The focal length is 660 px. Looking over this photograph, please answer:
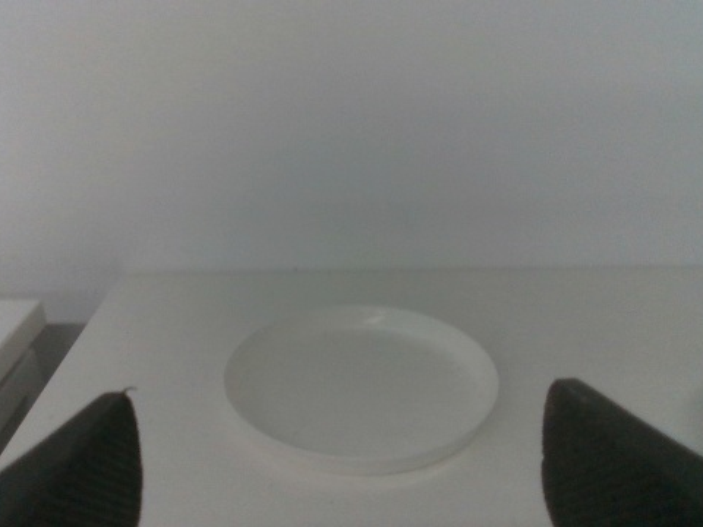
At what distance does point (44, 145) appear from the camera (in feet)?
1.959

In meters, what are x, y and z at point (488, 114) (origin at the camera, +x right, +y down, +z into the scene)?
(0.122, -0.133, 0.600)

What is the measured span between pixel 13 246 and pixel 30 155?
9.7cm

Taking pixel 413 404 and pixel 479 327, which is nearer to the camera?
pixel 413 404

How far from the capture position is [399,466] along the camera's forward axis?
0.393m

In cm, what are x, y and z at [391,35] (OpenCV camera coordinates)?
(3.4, -19.4, 56.8)

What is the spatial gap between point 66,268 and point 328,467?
39.1 centimetres

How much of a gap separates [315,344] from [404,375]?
3.16 inches

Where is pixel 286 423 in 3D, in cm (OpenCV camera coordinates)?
(-4.3, 10.6, 43.9)

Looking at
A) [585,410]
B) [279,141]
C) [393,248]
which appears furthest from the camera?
[393,248]

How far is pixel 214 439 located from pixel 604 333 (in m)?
0.325

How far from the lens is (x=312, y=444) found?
419mm

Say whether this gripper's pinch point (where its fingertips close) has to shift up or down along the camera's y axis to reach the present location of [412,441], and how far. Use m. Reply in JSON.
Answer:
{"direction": "down", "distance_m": 0.082}

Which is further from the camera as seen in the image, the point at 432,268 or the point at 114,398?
the point at 432,268

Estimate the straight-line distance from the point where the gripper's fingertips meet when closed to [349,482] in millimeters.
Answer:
287

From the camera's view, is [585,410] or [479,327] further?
[479,327]

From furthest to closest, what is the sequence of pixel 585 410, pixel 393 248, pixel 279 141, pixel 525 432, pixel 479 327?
pixel 393 248, pixel 279 141, pixel 479 327, pixel 525 432, pixel 585 410

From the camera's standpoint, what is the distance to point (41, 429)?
43.4 cm

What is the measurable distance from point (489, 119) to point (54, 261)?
0.439 meters

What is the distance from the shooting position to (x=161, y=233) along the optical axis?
2.092 feet

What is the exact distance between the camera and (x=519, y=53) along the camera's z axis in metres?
0.579

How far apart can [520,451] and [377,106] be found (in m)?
0.322

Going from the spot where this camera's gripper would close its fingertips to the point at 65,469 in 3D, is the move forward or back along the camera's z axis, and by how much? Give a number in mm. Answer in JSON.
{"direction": "back", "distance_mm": 32}

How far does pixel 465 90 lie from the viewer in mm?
590

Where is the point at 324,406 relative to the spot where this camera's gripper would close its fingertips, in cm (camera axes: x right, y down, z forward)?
(-1.7, 6.7, 33.7)

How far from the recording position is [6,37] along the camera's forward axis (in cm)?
55.5

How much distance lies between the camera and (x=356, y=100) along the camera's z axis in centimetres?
59.0
